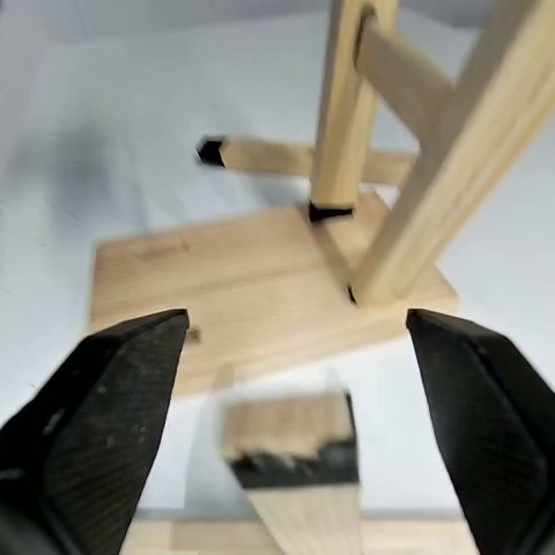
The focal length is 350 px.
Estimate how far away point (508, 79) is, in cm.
11.6
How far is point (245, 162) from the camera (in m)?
0.36
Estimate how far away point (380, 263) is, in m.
0.20
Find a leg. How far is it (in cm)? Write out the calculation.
Position in the image: (347, 97)
Endpoints: (321, 103), (373, 114)
Size in pixels = √((373 − 321)² + (114 − 103)²) = 53 px
Real size ≈ 3.4 cm
Distance = focal length × real size / size in pixels = 350 × 3.4 / 53 = 22.5 cm
